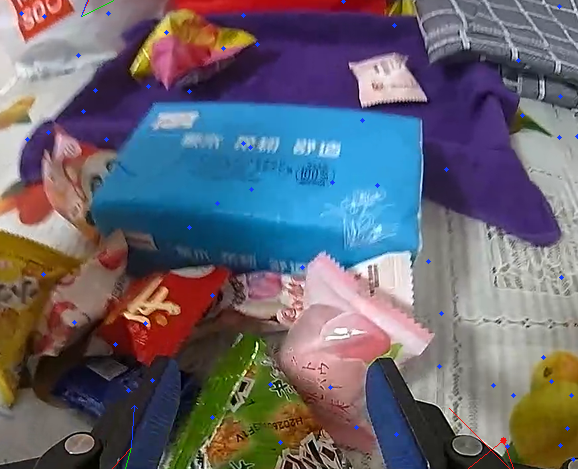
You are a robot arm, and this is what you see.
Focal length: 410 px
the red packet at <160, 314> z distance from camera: 160 mm
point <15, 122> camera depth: 365 mm
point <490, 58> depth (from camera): 283 mm
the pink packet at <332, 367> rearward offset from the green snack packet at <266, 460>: 25 mm
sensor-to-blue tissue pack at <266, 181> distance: 174 mm
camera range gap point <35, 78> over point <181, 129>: 235 mm
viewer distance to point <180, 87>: 347 mm
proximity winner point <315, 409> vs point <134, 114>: point <315, 409>
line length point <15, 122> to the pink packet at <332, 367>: 424 mm
